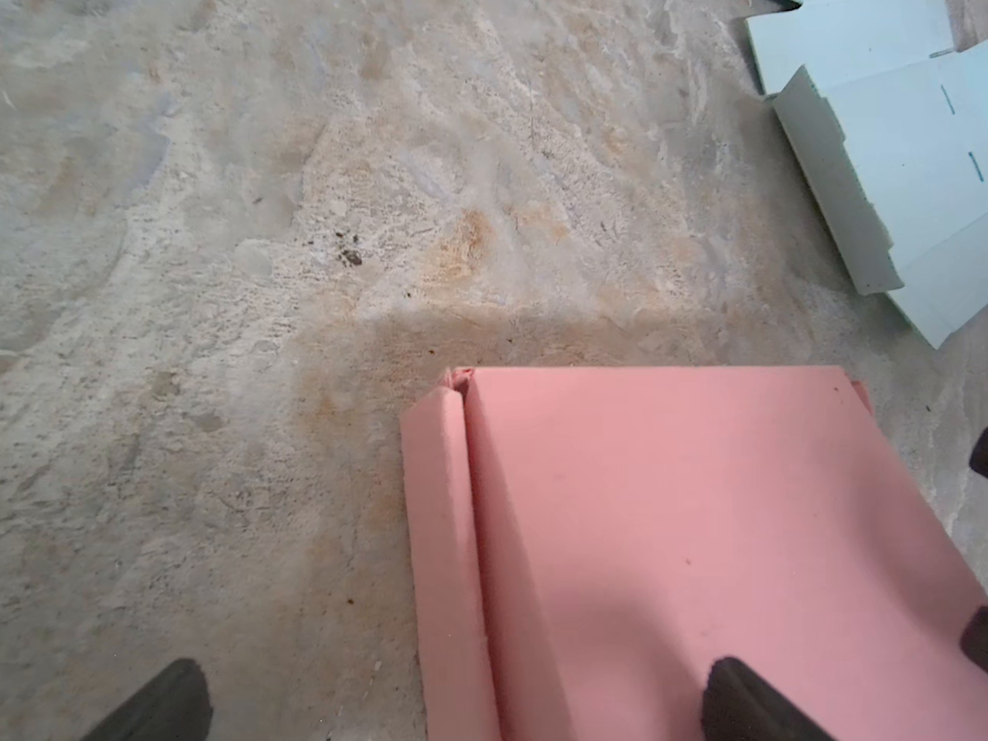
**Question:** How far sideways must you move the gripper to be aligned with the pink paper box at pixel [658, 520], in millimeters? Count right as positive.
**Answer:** +46

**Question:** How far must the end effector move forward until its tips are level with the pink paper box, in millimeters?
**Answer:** 27

